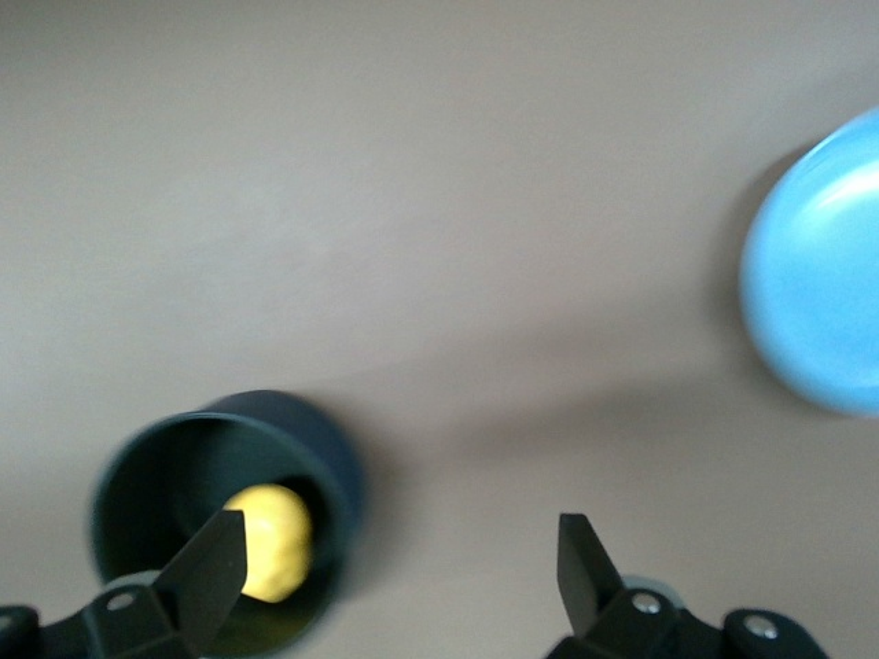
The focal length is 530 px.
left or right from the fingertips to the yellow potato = Left.
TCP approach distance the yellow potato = 0.193 meters.
